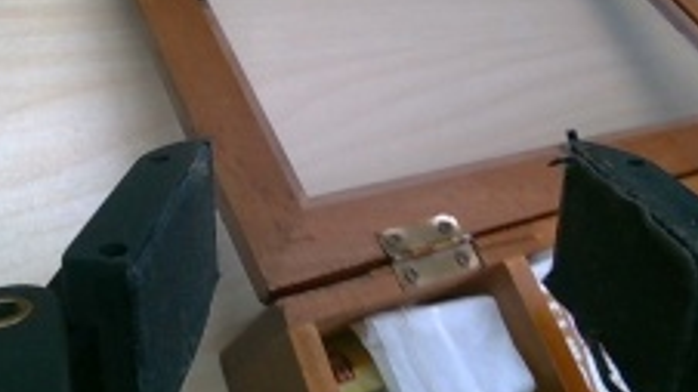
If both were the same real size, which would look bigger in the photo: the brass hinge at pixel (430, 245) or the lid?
the brass hinge
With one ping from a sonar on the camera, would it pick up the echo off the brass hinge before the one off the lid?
yes
